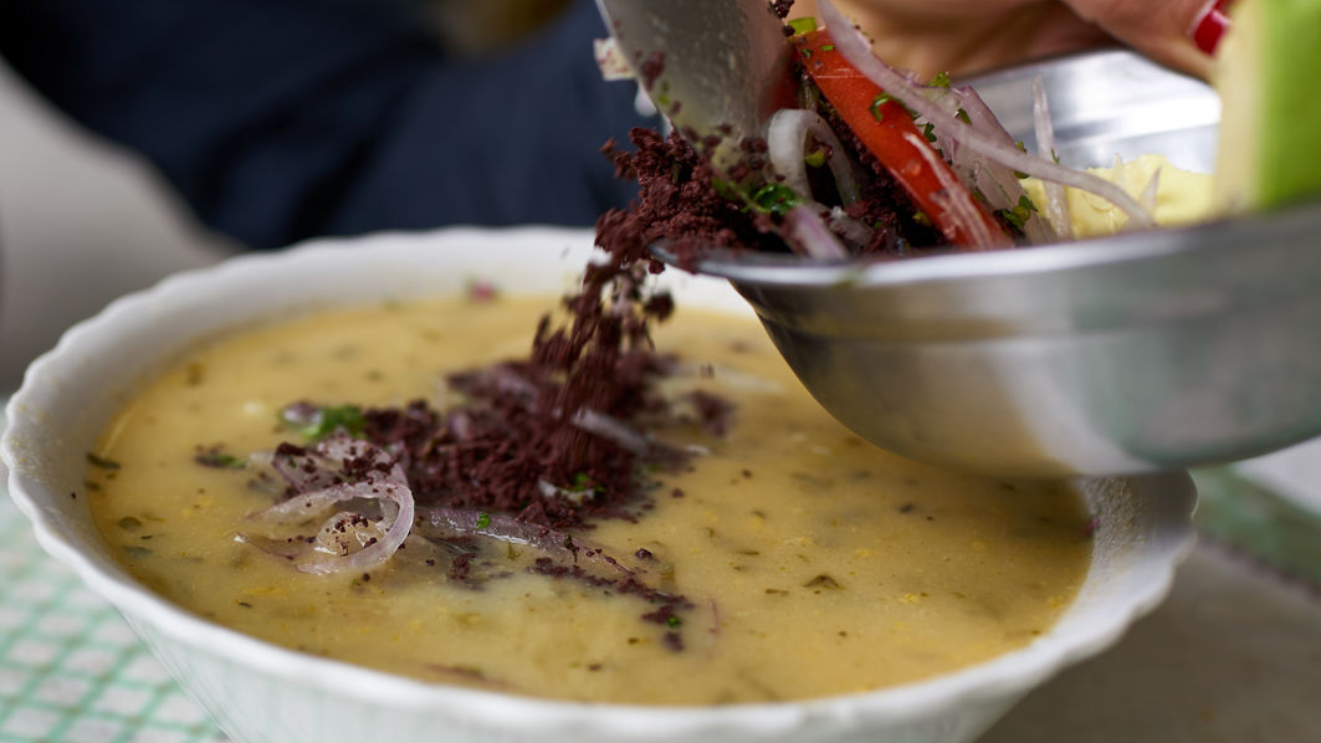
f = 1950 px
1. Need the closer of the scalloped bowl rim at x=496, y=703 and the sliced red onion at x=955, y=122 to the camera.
The scalloped bowl rim
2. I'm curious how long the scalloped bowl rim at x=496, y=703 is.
5.7 in
